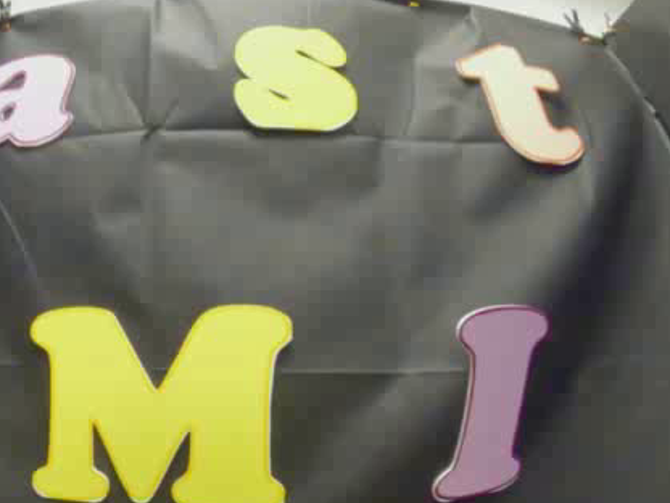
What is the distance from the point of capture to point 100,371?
2.002 ft

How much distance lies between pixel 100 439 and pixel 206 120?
57.6cm

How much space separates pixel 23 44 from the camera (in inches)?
33.65

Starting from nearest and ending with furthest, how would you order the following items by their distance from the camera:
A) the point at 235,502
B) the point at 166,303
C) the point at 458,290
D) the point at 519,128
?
1. the point at 235,502
2. the point at 166,303
3. the point at 458,290
4. the point at 519,128

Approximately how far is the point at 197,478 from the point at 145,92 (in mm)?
692

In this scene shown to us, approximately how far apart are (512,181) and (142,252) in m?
0.61

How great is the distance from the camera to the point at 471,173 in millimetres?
833

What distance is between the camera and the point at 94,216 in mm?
698

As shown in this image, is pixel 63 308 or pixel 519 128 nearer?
pixel 63 308

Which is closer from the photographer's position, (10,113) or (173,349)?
(173,349)

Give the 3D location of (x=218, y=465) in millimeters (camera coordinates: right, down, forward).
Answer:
(-138, 308, 596)

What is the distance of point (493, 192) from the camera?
2.699 ft

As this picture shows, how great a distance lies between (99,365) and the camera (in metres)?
0.61

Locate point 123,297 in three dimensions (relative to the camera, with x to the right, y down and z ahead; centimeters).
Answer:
(-28.6, 6.8, 65.5)

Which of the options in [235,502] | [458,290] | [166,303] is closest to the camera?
[235,502]

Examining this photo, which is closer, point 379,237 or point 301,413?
point 301,413

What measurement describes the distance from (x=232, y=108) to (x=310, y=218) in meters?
0.25

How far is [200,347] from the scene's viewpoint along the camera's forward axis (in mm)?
644

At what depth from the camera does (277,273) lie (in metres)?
0.71

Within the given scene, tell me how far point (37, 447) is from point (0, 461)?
0.06 meters

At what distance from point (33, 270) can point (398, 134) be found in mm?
631

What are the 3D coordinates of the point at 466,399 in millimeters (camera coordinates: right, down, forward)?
(196, 212, 686)

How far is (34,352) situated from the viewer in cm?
61.0
